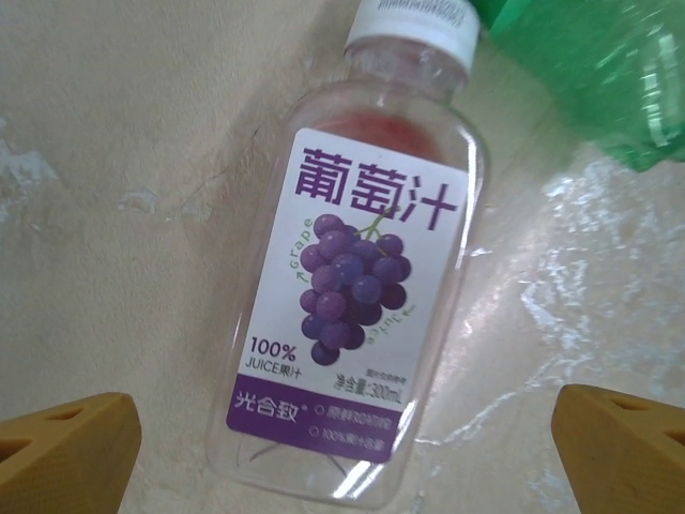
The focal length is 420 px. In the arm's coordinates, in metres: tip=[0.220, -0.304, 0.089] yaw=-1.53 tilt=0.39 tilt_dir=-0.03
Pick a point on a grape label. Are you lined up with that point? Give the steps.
Grape label: pixel (369, 216)
Where the gripper would land: (338, 362)
Offset right in the picture ~ 0.009 m
Offset up in the picture ~ 0.044 m
Picture right, in the arm's axes = (cos(yaw), sin(yaw)) = (cos(-1.53), sin(-1.53)) = (0.041, -0.999)
Picture up, in the arm's axes = (-sin(yaw), cos(yaw)) = (0.999, 0.041)
Move = offset right * picture right + offset up * picture up = 0.009 * (0.041, -0.999) + 0.044 * (0.999, 0.041) = (0.044, -0.007) m
Target = tip + move = (0.220, -0.304) + (0.044, -0.007) = (0.264, -0.311) m
Length of the move = sqrt(0.044**2 + (-0.007)**2) = 0.045 m
Lined up (within 0.02 m)? 0.045 >= 0.02, so no
